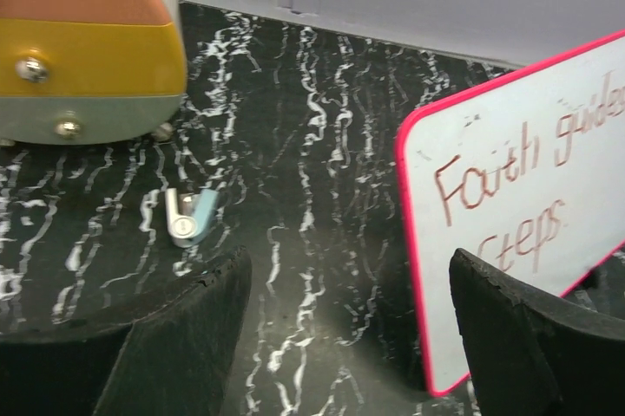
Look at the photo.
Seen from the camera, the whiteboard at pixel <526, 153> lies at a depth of 0.33 metres.
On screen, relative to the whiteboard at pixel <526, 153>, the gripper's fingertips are lower.
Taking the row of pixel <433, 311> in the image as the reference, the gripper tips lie above it.
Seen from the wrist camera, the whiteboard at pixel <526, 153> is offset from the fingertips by 0.15 metres to the right.
